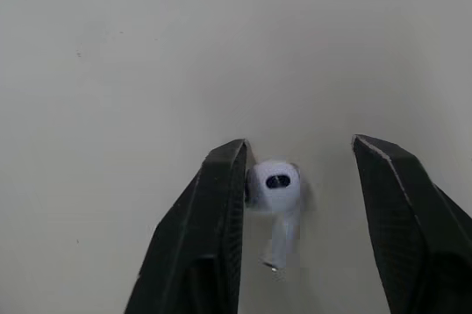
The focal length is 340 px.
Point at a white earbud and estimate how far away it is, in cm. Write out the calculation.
Location: (273, 187)
Edge pixels: (273, 160), (273, 270)
Span in pixels = 270 - 160 = 110 px
Physical span ≈ 3.1 cm
Distance = focal length * physical span / span in pixels = 340 * 3.1 / 110 = 9.6 cm
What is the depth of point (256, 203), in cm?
9.5
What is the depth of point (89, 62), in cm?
10.2
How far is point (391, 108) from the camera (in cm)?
10.7
